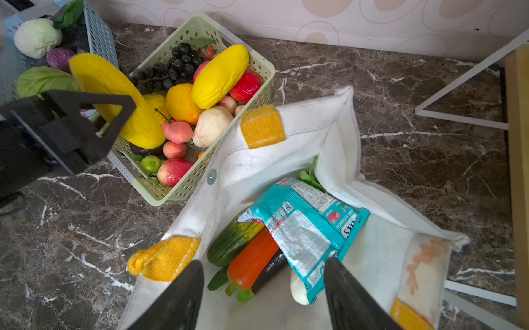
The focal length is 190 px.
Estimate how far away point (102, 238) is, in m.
0.364
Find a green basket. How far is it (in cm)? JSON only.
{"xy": [199, 26], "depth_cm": 37.8}
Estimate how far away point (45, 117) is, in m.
0.161
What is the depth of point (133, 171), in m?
0.308
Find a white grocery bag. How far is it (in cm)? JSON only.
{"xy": [320, 127], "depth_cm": 17.4}
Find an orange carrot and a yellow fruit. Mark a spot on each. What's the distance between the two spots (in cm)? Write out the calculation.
Orange carrot: pixel (248, 264), depth ~ 26.0 cm
Yellow fruit: pixel (219, 76), depth ~ 30.4 cm
Offset across the image ~ 27.2 cm
Depth offset = 30.4 - 26.0 = 4.4 cm
Total distance = sqrt(offset across the image**2 + depth offset**2) = sqrt(27.2**2 + 4.4**2) = 27.6 cm
